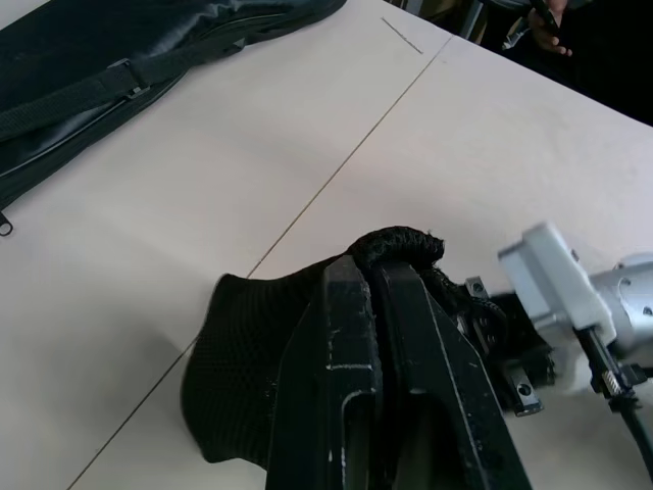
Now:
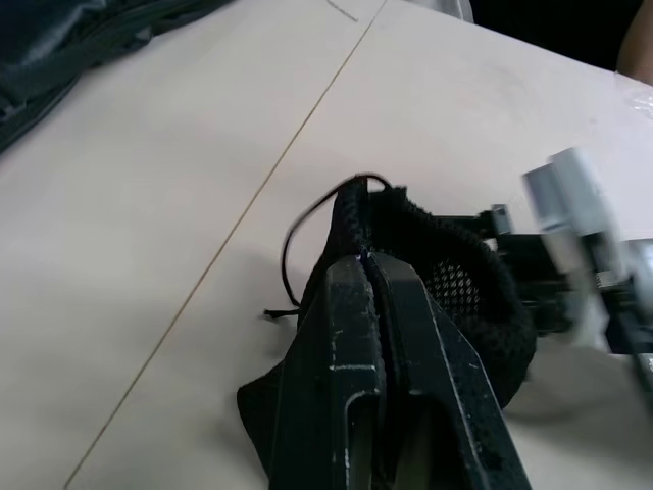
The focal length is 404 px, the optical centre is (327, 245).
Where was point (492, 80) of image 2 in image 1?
[540, 122]
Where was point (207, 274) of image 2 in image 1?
[274, 246]
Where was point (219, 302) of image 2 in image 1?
[282, 270]
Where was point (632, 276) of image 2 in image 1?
moved
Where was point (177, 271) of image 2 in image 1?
[249, 239]
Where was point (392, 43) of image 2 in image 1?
[452, 77]
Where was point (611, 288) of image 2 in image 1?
moved
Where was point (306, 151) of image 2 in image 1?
[366, 159]
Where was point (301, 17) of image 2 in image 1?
[373, 44]
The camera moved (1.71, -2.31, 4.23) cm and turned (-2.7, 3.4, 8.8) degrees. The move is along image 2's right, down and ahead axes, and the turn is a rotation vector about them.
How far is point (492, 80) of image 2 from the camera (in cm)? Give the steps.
Match in image 1: (540, 122)
Lens distortion: small
Corrected for the turn = (540, 122) rotated by (2.7, -3.4, -8.8) degrees = (491, 75)
Disparity in y = 75 - 80 = -5 px, too small to triangulate
Depth ~ 45.5 cm
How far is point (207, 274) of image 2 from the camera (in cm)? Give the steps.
Match in image 1: (274, 246)
Lens distortion: small
Corrected for the turn = (274, 246) rotated by (2.7, -3.4, -8.8) degrees = (249, 237)
Disparity in x = 249 - 207 = 42 px
Pixels from centre = 249 - 327 = -78 px
Depth = (focal length * move right - pixels from centre * move ahead) / disparity = (404 * 1.71 - (-78) * 4.23) / 42 = (690.84 - (-329.94)) / 42 = 1020.78 / 42 = 24.3 cm
